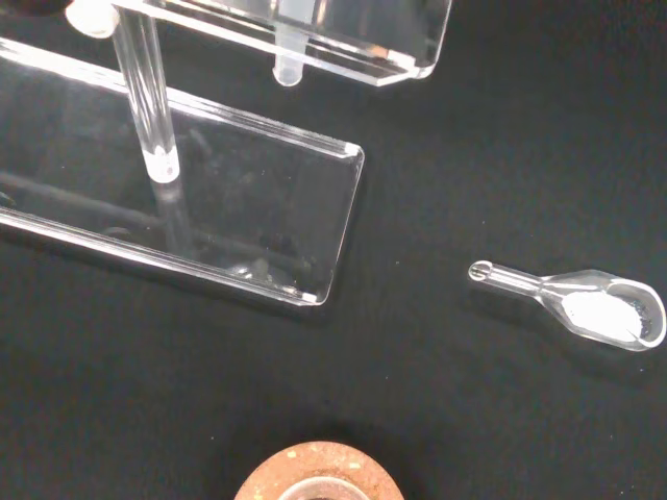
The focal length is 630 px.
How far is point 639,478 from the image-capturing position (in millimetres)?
320

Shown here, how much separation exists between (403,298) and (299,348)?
6.1 cm

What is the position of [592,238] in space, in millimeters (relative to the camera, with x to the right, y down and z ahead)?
(144, -7, 362)

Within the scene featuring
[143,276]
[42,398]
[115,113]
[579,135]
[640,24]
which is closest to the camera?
[42,398]

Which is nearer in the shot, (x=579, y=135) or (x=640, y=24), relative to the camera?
(x=579, y=135)

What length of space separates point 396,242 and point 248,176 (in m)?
0.087

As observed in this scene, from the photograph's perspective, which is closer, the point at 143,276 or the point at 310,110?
the point at 143,276

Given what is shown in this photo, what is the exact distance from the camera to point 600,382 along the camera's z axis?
0.333 m

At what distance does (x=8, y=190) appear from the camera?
31.6cm

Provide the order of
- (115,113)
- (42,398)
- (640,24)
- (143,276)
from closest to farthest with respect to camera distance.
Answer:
(42,398) → (143,276) → (115,113) → (640,24)

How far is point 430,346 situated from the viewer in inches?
12.79

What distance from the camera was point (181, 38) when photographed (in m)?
0.363

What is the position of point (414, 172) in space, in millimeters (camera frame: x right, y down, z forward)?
(44, -44, 358)

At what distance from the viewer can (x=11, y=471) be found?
27.6cm

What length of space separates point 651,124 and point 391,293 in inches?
8.04

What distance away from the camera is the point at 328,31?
0.161 meters

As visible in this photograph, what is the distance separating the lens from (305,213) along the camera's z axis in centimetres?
33.8

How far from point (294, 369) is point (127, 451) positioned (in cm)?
8.3

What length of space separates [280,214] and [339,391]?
0.097 meters

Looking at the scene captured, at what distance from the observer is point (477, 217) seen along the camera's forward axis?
355mm

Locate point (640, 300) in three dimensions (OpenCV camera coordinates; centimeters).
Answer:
(16.1, 2.6, 34.1)

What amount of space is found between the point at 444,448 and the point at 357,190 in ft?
0.462

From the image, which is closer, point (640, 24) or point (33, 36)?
point (33, 36)
